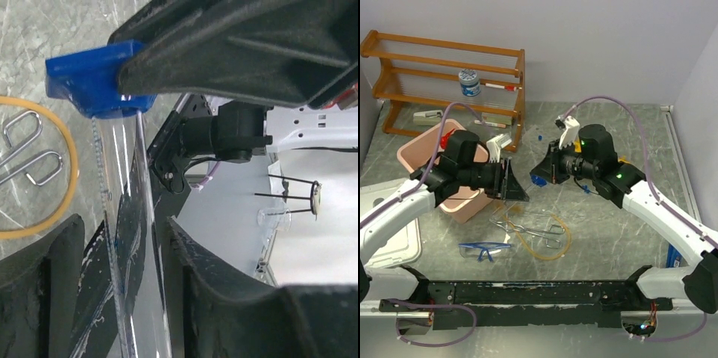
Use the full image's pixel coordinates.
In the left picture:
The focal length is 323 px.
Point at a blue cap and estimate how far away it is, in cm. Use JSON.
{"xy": [94, 76], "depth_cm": 10.5}
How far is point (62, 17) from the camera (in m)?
0.370
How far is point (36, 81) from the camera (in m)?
0.346
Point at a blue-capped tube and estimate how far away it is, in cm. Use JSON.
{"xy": [121, 187], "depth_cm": 11.9}
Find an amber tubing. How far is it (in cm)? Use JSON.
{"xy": [75, 163], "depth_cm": 38.4}
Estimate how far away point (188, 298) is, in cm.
6.7
